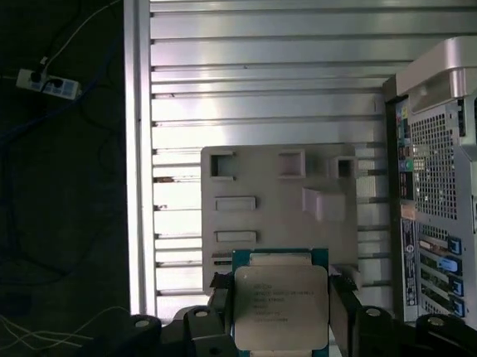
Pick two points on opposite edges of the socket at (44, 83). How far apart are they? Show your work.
Physical size ≈ 24.7 cm
Opposite edges: (18, 77), (81, 92)
Size in the image = √((81 - 18)² + (92 - 77)²) = 65 px
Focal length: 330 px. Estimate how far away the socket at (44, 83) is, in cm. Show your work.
Distance from the camera = focal length · physical size / size in the image = 330 · 24.7 / 65 = 125.4 cm
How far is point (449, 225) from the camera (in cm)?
34.0
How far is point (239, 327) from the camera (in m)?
0.14
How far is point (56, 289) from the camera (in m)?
1.25
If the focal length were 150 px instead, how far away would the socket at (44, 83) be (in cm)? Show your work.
Distance from the camera = focal length · physical size / size in the image = 150 · 24.7 / 65 = 57.0 cm
